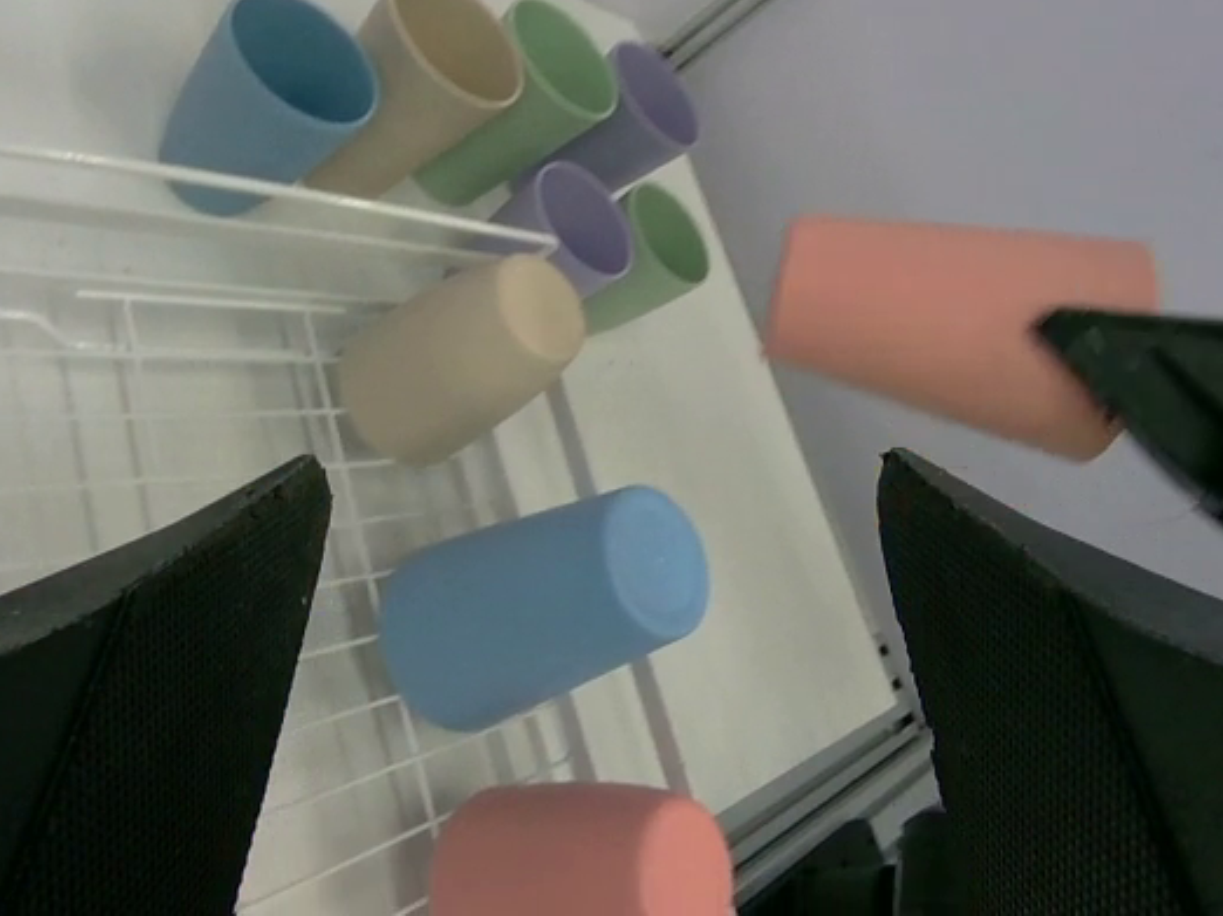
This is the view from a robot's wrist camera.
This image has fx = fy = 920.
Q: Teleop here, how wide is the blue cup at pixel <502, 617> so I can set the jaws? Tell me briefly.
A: Best guess: 69 mm.
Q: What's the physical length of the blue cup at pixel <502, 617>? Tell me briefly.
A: It's about 144 mm long.
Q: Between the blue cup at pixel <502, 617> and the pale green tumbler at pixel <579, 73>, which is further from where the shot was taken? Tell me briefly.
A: I think the pale green tumbler.
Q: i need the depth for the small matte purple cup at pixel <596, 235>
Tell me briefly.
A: That's 575 mm.
